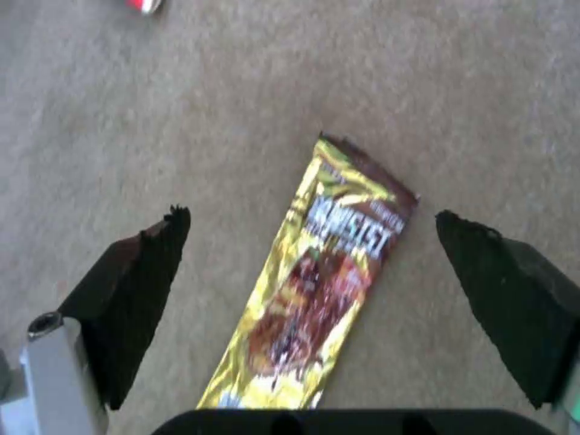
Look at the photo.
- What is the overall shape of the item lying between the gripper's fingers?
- It is a long, narrow, flat rectangle.
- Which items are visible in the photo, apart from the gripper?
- A shiny packaged snack and part of a red and white object.
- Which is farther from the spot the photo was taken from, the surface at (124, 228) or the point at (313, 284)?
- The surface at (124, 228).
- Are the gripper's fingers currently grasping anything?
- No, they are not.
